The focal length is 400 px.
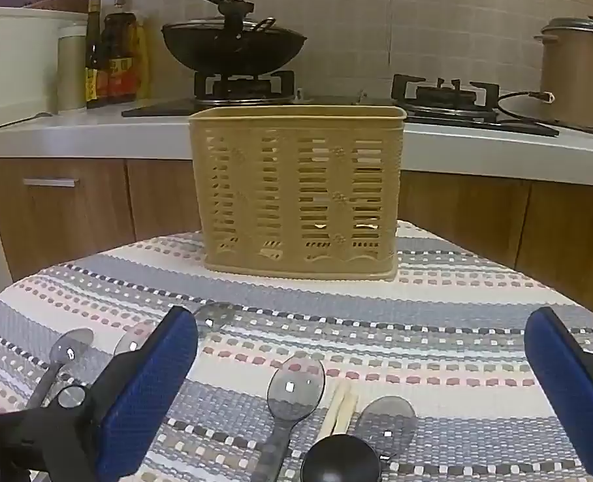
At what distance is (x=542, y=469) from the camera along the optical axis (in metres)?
0.160

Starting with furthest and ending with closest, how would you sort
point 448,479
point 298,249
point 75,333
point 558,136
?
point 558,136 > point 298,249 > point 75,333 > point 448,479

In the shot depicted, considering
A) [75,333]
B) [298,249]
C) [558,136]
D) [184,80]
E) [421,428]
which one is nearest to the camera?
[421,428]

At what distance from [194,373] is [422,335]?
165 mm

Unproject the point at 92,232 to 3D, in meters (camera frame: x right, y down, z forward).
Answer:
(-0.365, -0.007, 0.650)

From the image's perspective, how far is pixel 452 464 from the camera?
179mm

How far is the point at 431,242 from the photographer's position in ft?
1.355

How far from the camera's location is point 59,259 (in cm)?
69.3

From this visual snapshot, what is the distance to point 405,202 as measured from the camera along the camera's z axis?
0.522 meters

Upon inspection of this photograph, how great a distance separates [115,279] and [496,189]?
0.481 meters

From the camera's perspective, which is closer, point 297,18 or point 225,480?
point 225,480

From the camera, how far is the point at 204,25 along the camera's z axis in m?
0.636

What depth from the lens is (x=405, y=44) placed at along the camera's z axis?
0.947 meters

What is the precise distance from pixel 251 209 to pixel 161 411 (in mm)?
271

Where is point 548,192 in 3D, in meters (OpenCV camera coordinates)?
(0.351, -0.063, 0.482)

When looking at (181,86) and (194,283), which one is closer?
(194,283)

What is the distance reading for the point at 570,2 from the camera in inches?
30.98

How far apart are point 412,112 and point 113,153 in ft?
1.663

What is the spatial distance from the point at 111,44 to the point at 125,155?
55.4 centimetres

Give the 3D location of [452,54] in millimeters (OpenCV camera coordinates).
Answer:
(405, -498, 932)

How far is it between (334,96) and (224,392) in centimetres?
92.9

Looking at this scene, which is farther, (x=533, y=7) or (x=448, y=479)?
(x=533, y=7)

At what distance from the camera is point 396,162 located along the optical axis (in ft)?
1.033
